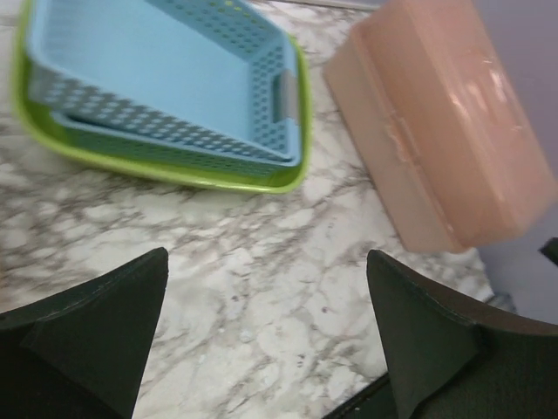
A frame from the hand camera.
To push the green tray at pixel <33, 115> aside, should the gripper travel along the left or right part of the frame? left
Panning which way, left or right, would bring the blue basket at pixel <187, 73> through the centre of the view before it exits? left
If the blue basket at pixel <187, 73> were pushed to the right in the image, would it end up nearer the photo's centre? yes
